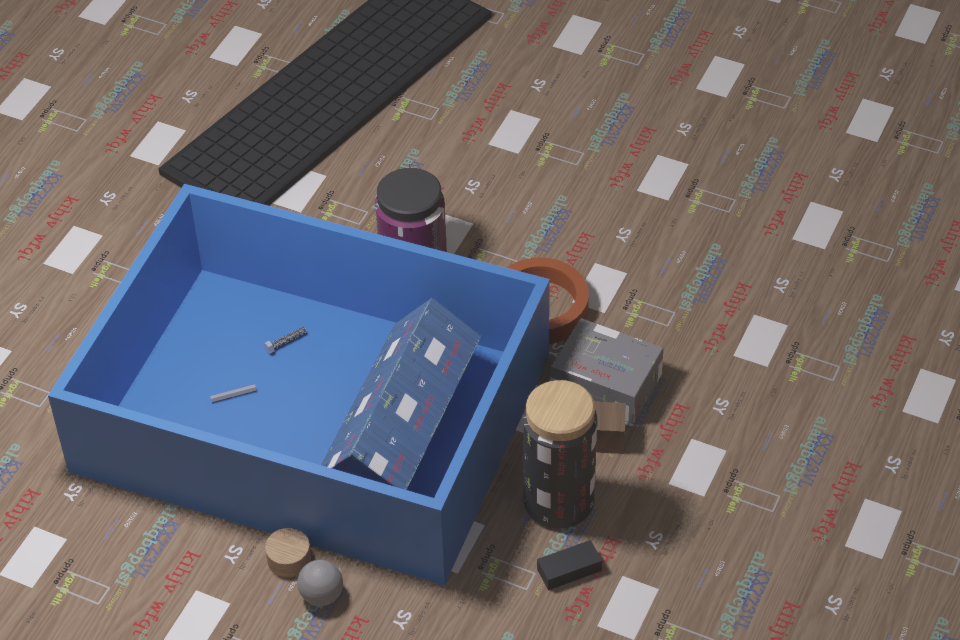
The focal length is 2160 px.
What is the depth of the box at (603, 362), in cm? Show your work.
Real size ≈ 9.9 cm
Edge pixels: (566, 342), (652, 389)
Size in the image = √((652 - 566)² + (389 - 342)²) = 98 px
Depth = focal length · real size / size in the image = 2160 · 9.9 / 98 = 218.2 cm
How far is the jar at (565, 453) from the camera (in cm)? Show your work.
Real size ≈ 6.7 cm
Edge pixels: (523, 453), (595, 453)
Size in the image = 595 - 523 = 72 px
Depth = focal length · real size / size in the image = 2160 · 6.7 / 72 = 201.0 cm
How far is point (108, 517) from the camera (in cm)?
210.1
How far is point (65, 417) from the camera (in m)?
2.06
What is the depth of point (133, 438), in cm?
204.9
